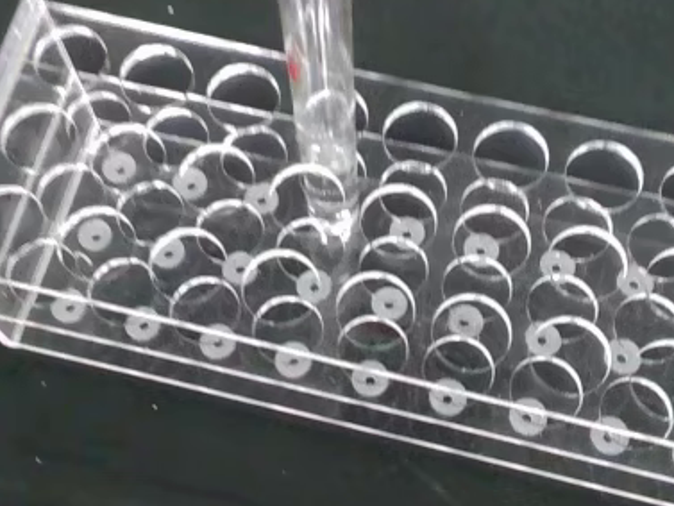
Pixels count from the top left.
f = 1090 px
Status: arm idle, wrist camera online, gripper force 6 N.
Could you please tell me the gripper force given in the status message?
6 N

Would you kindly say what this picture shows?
The picture shows a transparent rack on a dark surface, holding a single test tube.

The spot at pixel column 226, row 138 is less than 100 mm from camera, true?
No

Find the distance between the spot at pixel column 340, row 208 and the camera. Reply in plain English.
The depth is 335 mm.

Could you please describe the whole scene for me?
A clear plastic rack with rows of round holes sits on a dark surface. One transparent test tube with a small red mark stands in it, and the other visible holes look empty.

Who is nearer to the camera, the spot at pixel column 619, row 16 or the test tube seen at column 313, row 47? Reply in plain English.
The nearer one is the test tube seen at column 313, row 47.

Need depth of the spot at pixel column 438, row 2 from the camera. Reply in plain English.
Looks like 381 mm.

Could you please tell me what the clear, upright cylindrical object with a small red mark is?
It is a clear test tube.

